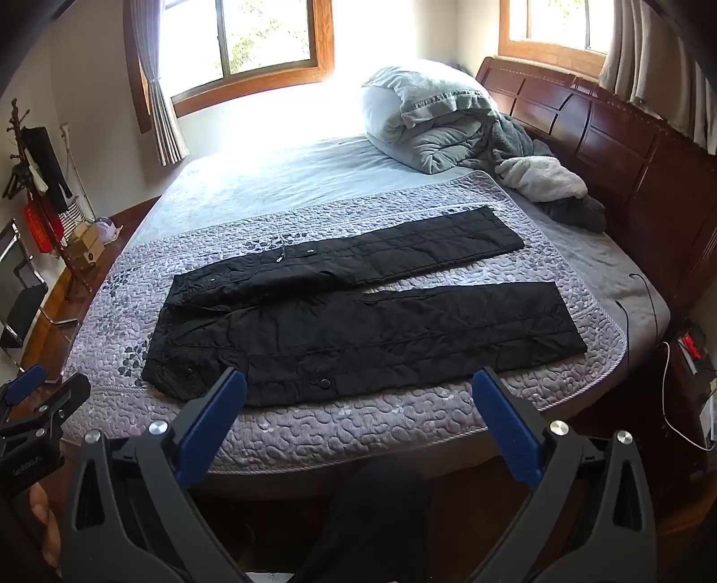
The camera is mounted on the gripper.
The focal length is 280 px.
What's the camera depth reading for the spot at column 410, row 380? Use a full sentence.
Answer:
Seen from the camera, the spot at column 410, row 380 lies at a depth of 44.9 cm.
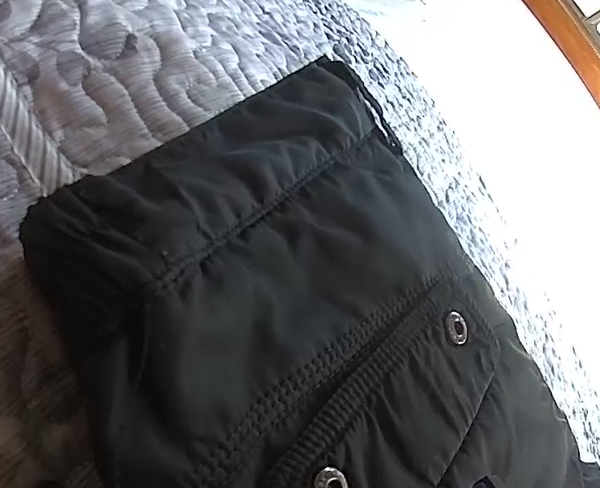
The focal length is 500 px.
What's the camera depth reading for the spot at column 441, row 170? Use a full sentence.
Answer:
Seen from the camera, the spot at column 441, row 170 lies at a depth of 47.5 cm.
